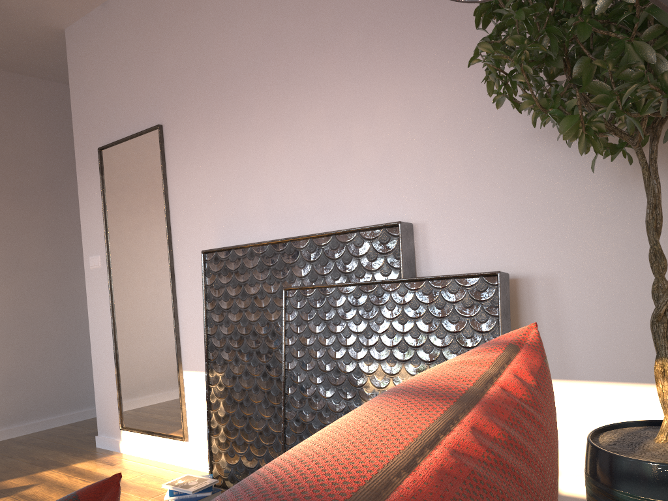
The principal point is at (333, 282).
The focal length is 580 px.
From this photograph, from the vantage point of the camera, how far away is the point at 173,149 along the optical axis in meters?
3.33

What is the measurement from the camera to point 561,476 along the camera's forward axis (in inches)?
80.5

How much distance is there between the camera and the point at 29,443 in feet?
14.1

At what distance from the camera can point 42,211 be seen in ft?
15.8

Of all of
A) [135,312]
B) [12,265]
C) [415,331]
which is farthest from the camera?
[12,265]

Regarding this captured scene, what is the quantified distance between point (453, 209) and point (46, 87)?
415 centimetres

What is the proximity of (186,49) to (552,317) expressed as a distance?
2.42m

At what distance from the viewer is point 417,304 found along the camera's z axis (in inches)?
85.6

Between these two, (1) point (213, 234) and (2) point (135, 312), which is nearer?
(1) point (213, 234)

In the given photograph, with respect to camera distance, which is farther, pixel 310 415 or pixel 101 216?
pixel 101 216

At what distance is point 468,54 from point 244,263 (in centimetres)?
141

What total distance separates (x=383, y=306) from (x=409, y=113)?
794 millimetres

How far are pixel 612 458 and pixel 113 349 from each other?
324 centimetres

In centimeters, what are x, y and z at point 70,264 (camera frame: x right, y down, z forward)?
(-226, -15, 497)

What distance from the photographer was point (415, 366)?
2.16 m

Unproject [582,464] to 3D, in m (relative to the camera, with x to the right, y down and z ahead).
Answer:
(0.86, 0.63, 2.00)

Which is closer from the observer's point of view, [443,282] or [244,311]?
[443,282]

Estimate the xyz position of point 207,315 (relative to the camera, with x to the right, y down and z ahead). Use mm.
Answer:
(-668, 175, 3056)

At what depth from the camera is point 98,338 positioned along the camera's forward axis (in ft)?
13.0

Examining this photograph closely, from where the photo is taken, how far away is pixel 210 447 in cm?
303

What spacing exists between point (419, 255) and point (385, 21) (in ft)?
3.22

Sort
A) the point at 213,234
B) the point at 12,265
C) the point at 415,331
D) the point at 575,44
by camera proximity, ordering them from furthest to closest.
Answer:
the point at 12,265 > the point at 213,234 > the point at 415,331 > the point at 575,44

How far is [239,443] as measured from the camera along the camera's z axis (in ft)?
9.50
